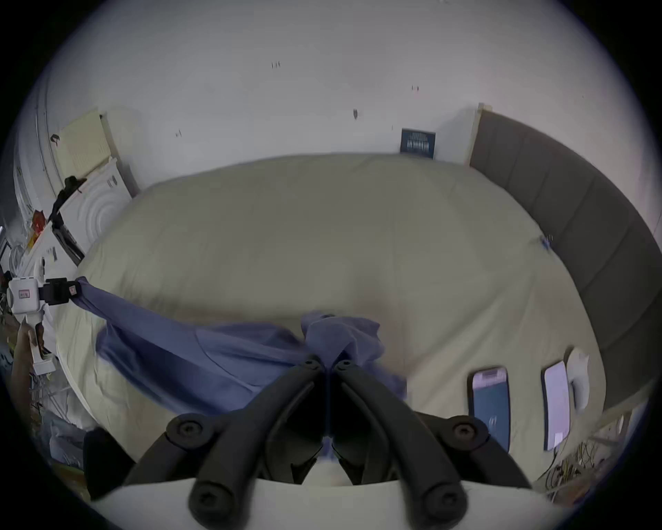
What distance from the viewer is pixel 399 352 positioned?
0.774 ft

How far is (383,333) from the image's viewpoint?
0.26m

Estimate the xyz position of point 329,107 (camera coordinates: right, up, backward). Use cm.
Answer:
(-0.8, 70.2, -68.5)

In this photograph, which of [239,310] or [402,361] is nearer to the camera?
[402,361]

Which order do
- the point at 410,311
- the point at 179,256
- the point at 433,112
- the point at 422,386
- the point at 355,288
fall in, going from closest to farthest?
the point at 422,386 < the point at 410,311 < the point at 355,288 < the point at 179,256 < the point at 433,112

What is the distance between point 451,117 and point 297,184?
0.82m

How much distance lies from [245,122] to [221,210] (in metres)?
0.58

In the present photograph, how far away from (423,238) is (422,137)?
721 millimetres

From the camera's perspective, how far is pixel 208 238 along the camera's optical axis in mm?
415

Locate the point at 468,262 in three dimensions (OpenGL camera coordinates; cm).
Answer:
(26.3, 0.5, -31.7)

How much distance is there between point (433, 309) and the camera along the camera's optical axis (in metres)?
0.27

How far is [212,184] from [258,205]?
14.42 inches

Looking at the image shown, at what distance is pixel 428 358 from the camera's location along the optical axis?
0.22 meters

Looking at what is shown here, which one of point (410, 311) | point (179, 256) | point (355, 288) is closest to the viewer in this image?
point (410, 311)

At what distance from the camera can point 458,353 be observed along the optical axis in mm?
220

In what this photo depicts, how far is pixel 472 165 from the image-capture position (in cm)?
68.6

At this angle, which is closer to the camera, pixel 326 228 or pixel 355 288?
pixel 355 288

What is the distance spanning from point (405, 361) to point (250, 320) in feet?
0.76

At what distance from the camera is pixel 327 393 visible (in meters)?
0.08

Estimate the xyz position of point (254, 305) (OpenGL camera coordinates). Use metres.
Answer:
(-0.123, -0.064, -0.295)

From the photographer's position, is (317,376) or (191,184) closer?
(317,376)

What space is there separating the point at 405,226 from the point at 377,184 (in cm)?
21.4

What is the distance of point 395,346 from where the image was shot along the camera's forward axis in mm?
241
